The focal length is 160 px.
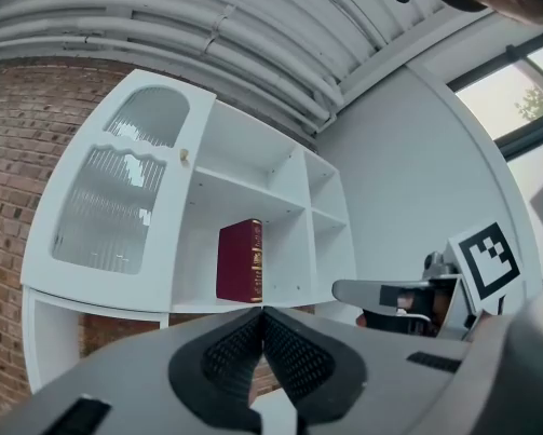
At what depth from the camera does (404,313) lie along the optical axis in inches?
4.28

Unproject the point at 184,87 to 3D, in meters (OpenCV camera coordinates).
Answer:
(-0.270, -0.418, 0.404)

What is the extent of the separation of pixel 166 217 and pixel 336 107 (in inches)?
56.56

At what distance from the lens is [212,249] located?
0.56m

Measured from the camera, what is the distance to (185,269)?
481mm

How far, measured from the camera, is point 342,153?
1217mm

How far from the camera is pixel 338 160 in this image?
124.0cm

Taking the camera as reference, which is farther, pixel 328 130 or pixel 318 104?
pixel 328 130

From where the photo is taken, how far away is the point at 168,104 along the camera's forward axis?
0.36 meters

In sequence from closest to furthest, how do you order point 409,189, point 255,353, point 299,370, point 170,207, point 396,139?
point 299,370, point 255,353, point 170,207, point 409,189, point 396,139

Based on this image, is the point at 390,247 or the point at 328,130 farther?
the point at 328,130

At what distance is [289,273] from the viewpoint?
0.56m

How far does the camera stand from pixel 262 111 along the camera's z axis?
1.19 meters

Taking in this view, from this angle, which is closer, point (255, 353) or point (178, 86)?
point (255, 353)

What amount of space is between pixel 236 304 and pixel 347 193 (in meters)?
1.06

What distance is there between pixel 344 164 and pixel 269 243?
91.8 centimetres

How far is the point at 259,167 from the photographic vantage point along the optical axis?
0.80 metres

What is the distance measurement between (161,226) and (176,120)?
0.29 meters

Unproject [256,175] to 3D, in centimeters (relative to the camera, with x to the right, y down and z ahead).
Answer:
(-7.4, -20.9, 79.0)

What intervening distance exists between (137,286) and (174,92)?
0.54m

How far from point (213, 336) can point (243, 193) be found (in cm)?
43.4

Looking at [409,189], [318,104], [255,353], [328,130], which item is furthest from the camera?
[328,130]

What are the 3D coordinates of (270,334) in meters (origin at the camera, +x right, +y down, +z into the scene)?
(0.000, 0.075, 0.090)
